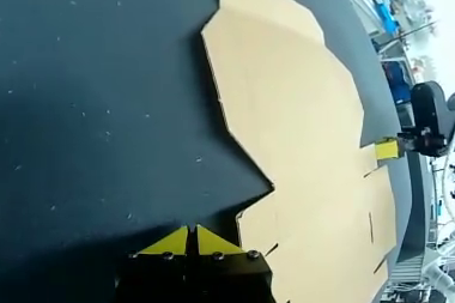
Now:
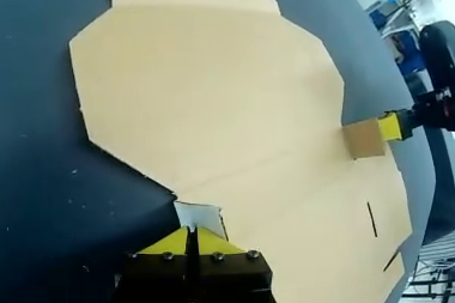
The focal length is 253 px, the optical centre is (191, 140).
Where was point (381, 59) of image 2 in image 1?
[383, 92]
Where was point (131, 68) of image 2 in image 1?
[239, 72]
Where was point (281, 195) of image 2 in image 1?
[325, 196]
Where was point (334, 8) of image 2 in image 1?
[355, 41]
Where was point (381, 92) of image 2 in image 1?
[382, 120]
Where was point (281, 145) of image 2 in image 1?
[326, 156]
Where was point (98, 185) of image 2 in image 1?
[219, 174]
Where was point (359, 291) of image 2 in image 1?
[359, 285]
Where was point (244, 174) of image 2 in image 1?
[307, 176]
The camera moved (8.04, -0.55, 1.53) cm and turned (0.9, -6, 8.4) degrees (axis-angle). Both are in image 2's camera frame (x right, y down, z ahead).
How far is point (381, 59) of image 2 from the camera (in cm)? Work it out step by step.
In image 1: (383, 92)
Lens distortion: too large to triangulate
Depth ≈ 39.3 cm
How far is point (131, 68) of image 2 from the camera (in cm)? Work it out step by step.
In image 1: (239, 72)
Lens distortion: small
Without the rotation = (239, 72) rotated by (-0.9, 6, -8.4) degrees = (256, 66)
Disparity in x = 256 - 131 = 125 px
Pixels from centre = 256 - 191 = 65 px
Depth = (focal length × move right - pixels from centre × move ahead) / disparity = (253 × 8.04 - 65 × 1.53) / 125 = (2034.12 - 99.45) / 125 = 1934.67 / 125 = 15.5 cm
